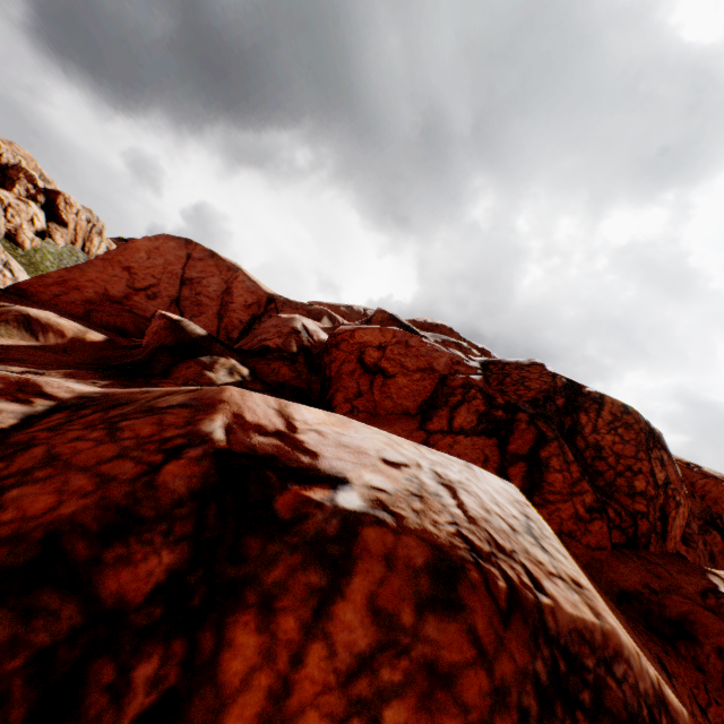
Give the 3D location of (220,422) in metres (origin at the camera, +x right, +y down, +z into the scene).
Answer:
(-1.84, 0.79, 4.70)

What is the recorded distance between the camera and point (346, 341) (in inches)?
615

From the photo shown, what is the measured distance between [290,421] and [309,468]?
143 centimetres

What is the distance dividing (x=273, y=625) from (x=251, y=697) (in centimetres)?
53

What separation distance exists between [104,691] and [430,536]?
10.3ft

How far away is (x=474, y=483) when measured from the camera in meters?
6.42

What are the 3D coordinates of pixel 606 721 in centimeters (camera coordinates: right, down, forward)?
(258, 379, 382)

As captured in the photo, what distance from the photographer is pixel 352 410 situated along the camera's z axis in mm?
14406

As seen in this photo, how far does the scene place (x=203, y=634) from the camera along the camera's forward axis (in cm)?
340

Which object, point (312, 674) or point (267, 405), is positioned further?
point (267, 405)

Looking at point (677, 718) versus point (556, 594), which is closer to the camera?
point (556, 594)

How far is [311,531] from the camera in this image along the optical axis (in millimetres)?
3805

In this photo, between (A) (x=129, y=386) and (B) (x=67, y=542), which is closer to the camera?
(B) (x=67, y=542)

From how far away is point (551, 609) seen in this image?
4113 mm

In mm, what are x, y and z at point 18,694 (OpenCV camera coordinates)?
(-2567, 2483, 2707)

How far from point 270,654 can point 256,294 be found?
24644mm

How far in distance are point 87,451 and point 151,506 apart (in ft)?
3.76

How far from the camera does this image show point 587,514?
12672 millimetres

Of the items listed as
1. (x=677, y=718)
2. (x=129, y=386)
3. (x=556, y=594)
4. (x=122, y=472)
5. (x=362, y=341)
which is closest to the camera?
(x=122, y=472)

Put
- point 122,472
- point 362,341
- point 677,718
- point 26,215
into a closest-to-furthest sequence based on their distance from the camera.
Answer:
point 122,472 < point 677,718 < point 362,341 < point 26,215

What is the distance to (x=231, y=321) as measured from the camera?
24844 mm

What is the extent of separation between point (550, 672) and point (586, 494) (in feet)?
36.3

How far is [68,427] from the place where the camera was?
188 inches
